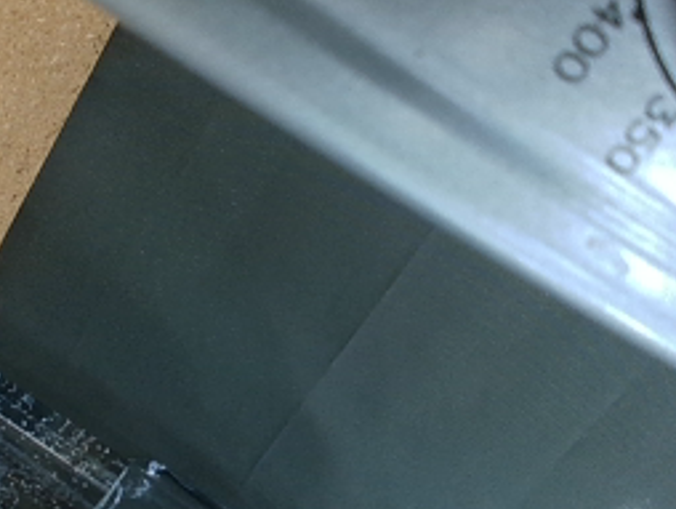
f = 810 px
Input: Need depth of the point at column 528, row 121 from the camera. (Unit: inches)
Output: 2.4 inches.
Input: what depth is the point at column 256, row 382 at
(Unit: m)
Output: 0.459 metres.
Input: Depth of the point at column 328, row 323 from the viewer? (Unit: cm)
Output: 43.9 centimetres.
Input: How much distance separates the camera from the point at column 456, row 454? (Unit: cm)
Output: 44.5 centimetres.
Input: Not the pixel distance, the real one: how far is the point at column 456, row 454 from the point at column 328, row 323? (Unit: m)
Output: 0.100 metres.
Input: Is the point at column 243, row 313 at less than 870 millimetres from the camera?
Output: Yes.
